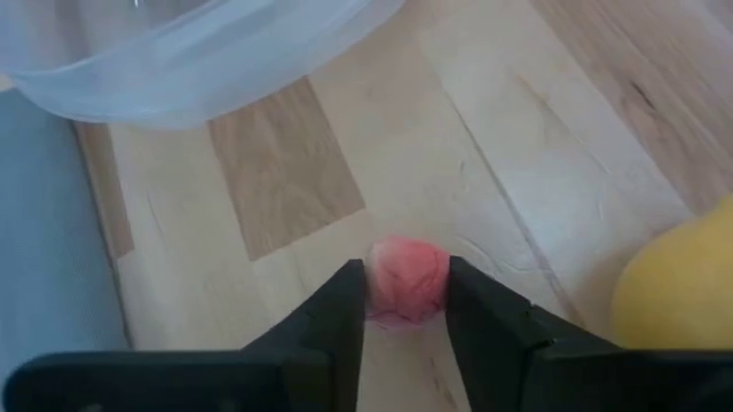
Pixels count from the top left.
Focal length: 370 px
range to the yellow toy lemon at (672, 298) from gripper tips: 6.2 cm.
